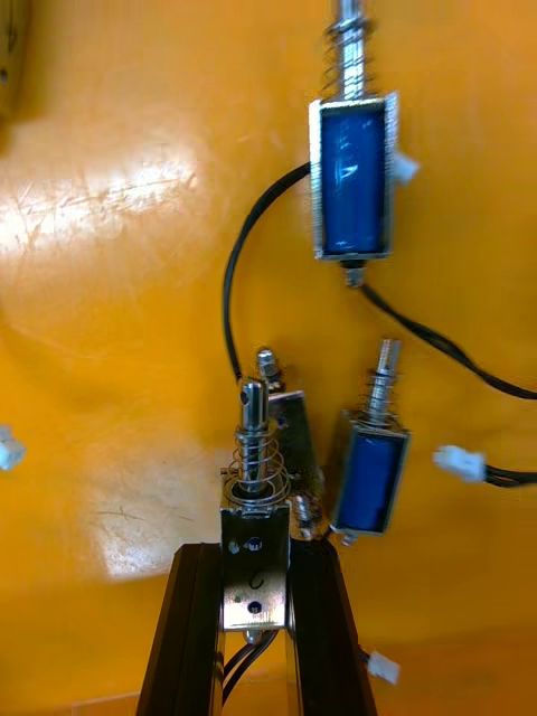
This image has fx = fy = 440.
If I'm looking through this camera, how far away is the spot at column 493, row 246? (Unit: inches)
4.2 in

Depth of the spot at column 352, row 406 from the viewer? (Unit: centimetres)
12.0 cm

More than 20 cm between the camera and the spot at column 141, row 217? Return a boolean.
false

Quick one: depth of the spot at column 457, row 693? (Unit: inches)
5.2 in

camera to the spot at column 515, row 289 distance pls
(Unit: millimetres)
111 mm

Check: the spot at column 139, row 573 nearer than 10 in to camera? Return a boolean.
true

